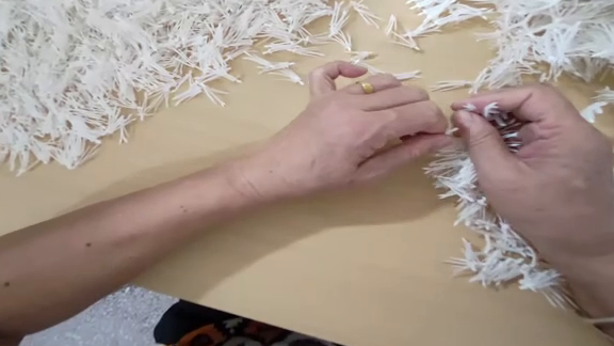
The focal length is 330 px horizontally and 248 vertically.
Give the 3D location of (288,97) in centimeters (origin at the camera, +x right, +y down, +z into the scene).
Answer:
(-1.6, -8.1, 26.3)

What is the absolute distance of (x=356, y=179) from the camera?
0.681ft

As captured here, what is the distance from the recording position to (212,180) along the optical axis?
0.219 meters

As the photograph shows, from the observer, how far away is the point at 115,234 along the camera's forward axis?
20.8 cm

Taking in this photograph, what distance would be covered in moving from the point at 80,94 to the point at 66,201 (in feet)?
0.386

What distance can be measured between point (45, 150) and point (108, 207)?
0.113 meters

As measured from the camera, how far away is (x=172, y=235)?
211 millimetres

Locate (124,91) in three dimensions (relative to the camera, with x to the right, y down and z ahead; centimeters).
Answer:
(-15.6, -9.0, 26.2)

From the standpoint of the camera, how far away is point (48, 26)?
25.0 centimetres

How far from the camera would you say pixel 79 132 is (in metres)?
0.261

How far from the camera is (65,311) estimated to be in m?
0.218

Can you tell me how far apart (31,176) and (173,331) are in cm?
29.2

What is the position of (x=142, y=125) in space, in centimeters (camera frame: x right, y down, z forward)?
(-13.9, -5.2, 26.8)

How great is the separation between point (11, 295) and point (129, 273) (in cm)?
6.1

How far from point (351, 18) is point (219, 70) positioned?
12.9cm

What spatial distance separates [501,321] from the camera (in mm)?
268

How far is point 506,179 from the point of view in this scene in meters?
0.201
